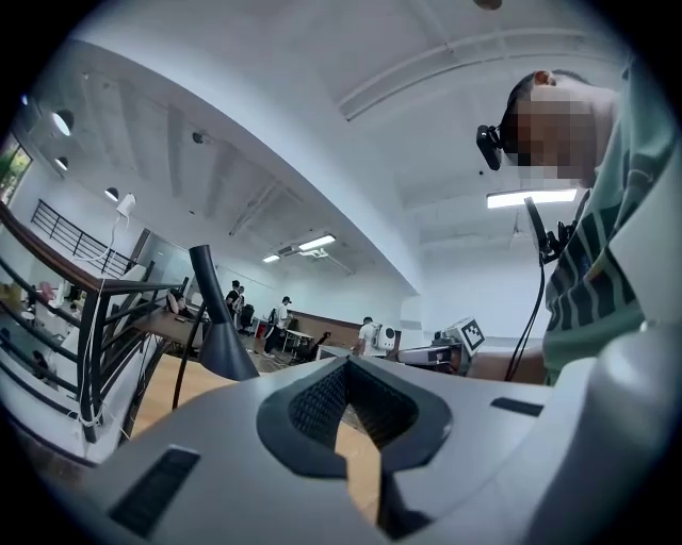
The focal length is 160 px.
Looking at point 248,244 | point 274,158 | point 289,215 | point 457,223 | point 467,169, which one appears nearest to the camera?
point 274,158

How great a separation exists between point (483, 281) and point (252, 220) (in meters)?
5.770

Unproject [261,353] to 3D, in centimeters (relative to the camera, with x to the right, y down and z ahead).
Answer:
(-216.2, 209.5, 370.1)

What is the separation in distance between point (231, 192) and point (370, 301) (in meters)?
4.418

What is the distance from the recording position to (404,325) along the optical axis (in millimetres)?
2890

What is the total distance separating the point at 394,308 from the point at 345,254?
1928 mm

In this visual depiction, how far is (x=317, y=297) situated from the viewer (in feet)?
16.688

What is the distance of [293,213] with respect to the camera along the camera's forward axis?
11.614 ft

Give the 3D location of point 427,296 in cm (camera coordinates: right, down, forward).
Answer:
(163.3, 43.6, 293.0)

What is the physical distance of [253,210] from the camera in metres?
3.564

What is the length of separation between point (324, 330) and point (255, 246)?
4262 mm

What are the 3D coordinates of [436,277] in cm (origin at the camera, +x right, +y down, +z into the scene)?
(182.4, 6.1, 294.0)

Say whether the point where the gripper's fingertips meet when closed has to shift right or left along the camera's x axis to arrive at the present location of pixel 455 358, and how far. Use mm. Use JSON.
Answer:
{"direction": "right", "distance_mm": 216}

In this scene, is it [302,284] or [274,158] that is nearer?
[274,158]

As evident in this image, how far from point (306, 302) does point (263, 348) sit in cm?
198.8

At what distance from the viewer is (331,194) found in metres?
1.277

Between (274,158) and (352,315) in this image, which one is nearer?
(274,158)

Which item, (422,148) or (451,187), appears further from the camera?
(451,187)

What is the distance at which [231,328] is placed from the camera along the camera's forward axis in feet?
0.984

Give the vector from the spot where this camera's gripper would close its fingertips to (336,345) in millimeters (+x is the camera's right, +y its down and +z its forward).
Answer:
(-216, 1802, 3868)

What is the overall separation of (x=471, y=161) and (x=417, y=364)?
2.570 meters

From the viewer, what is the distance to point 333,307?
14.756 feet

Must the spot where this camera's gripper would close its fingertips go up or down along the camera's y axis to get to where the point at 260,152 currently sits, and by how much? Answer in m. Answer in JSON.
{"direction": "up", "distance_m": 0.901}

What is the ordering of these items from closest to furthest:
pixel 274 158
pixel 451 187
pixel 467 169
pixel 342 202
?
pixel 274 158 → pixel 342 202 → pixel 467 169 → pixel 451 187

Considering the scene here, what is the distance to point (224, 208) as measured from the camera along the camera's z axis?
157.07 inches

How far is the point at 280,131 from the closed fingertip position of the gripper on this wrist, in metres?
1.466

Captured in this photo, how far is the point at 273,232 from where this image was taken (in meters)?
4.554
